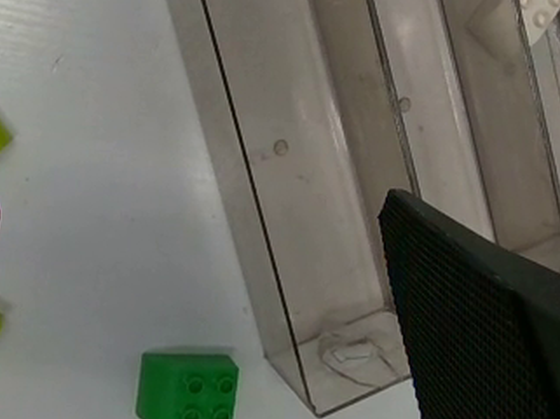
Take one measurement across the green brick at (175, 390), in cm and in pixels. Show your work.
Physical size: about 4.9 cm
Opposite edges: (138, 389), (236, 392)
Size in pixels = sqrt((236 - 138)^2 + (392 - 389)^2) = 98 px
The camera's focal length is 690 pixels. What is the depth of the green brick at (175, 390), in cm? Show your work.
Depth = focal length * physical size / size in pixels = 690 * 4.9 / 98 = 34.5 cm
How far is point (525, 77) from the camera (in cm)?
34.6
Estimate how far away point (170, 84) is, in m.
0.350
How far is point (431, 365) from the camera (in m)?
0.116
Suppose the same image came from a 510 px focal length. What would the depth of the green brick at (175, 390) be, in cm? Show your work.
Depth = focal length * physical size / size in pixels = 510 * 4.9 / 98 = 25.5 cm
